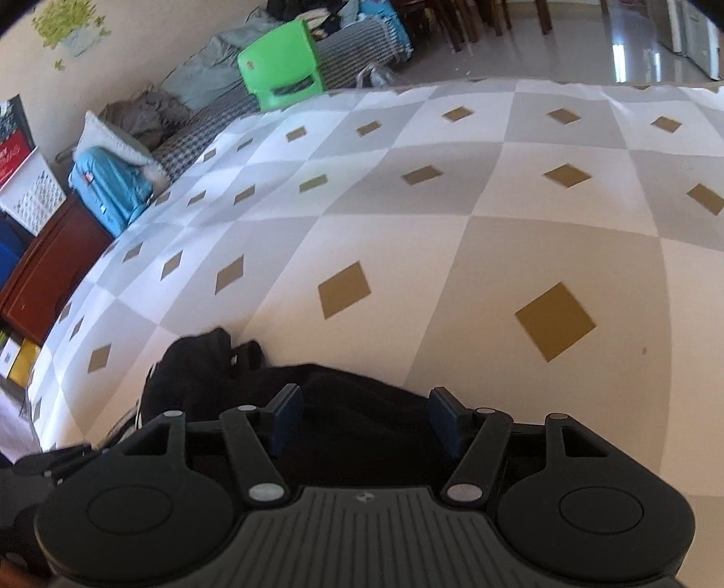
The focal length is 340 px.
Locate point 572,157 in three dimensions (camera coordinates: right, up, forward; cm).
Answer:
(23.4, 17.6, 29.6)

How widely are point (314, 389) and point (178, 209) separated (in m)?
0.637

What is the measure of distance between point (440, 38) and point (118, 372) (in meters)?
2.813

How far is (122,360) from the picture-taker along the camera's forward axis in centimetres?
36.7

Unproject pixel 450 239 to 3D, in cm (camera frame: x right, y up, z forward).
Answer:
(7.0, 6.2, 26.7)

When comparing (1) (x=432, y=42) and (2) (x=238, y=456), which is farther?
(1) (x=432, y=42)

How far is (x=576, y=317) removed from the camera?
0.603 ft

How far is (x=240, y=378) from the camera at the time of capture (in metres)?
0.214

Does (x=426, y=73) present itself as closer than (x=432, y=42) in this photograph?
Yes

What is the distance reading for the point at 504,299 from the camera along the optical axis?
0.704ft

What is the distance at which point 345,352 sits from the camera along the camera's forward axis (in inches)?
9.56

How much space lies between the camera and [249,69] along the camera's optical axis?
2.453 ft

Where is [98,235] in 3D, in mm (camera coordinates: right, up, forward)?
(-862, 255, 825)

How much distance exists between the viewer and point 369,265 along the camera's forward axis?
28.5cm

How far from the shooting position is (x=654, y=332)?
0.153 m

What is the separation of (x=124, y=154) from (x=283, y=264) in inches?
27.57

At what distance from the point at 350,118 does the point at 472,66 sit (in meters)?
1.312

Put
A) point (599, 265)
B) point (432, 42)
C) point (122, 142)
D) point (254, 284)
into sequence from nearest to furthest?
point (599, 265) → point (254, 284) → point (122, 142) → point (432, 42)

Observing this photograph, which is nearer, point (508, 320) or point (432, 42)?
point (508, 320)

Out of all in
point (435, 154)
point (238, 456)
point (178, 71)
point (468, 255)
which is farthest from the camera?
point (178, 71)

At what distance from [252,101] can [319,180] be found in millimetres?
730

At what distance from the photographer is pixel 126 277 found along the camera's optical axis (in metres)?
0.489

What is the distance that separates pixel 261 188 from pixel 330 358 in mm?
423
